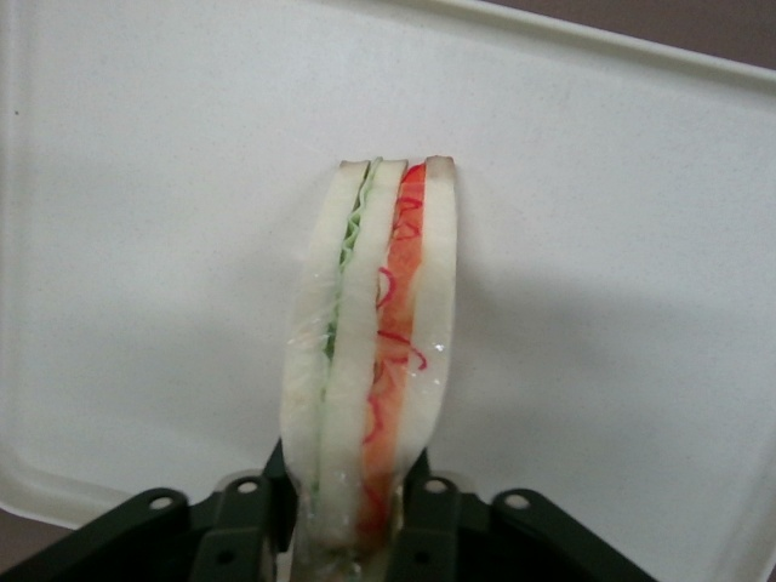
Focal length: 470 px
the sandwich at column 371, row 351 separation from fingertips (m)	0.054
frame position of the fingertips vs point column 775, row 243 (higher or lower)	lower
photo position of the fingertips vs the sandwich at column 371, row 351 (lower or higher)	lower
